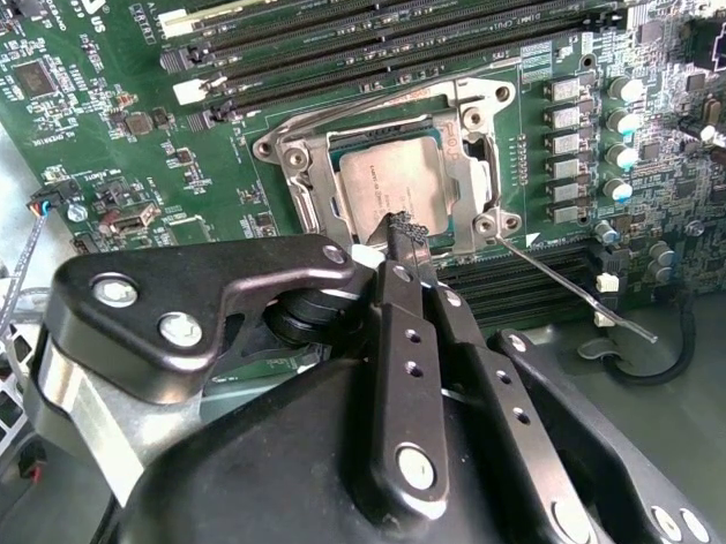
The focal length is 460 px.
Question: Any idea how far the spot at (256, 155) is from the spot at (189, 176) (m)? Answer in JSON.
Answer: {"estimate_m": 0.030}

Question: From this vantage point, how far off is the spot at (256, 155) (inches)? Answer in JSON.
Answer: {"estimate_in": 7.2}

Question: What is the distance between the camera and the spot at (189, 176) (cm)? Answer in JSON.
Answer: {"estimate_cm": 18.7}

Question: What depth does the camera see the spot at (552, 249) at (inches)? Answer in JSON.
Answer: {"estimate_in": 8.2}

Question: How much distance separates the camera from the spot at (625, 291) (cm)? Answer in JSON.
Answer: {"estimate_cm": 22.0}

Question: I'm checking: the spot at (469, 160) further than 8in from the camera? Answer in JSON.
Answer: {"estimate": false}

